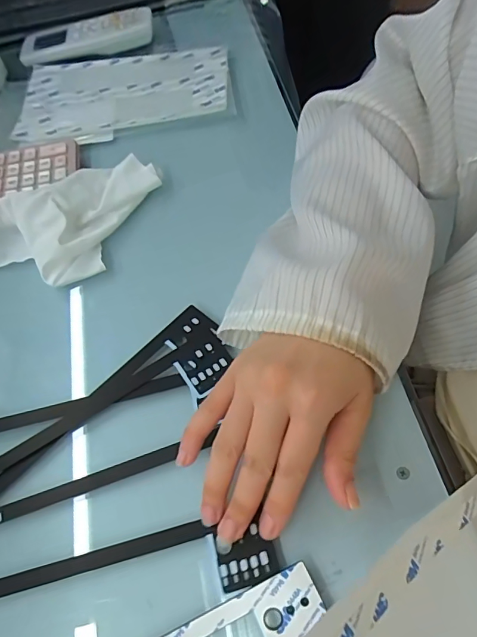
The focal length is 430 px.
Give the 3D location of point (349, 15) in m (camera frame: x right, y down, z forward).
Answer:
(0.283, -0.748, 1.161)

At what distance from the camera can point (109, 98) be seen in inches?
19.77

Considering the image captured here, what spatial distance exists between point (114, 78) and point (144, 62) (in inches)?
1.67

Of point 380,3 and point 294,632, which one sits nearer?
point 294,632

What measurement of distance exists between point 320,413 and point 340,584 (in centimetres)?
10.0

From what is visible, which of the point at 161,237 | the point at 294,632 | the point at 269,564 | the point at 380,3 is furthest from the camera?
the point at 380,3

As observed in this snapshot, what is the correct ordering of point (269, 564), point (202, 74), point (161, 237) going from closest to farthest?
point (269, 564) → point (161, 237) → point (202, 74)

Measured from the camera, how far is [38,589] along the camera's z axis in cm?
23.8

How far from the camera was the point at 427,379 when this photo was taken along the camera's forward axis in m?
0.380

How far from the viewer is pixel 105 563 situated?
0.789 ft

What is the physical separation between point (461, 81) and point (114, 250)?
0.932 feet

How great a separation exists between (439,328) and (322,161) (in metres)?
0.155

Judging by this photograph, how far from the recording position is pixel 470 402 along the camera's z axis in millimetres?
326

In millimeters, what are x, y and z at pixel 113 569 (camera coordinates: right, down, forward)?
(-73, 149, 238)

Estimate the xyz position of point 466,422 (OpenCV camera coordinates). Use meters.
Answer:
(0.178, 0.083, 0.320)

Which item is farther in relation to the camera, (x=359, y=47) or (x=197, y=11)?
(x=359, y=47)

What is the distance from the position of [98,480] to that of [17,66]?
564 millimetres

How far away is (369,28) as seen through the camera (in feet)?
4.020

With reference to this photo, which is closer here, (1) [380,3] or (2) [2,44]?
(2) [2,44]

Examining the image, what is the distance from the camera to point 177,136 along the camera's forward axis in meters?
0.472

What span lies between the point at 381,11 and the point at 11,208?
121.7 cm

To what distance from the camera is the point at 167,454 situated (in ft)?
0.900

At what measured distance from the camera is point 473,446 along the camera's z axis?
1.012ft
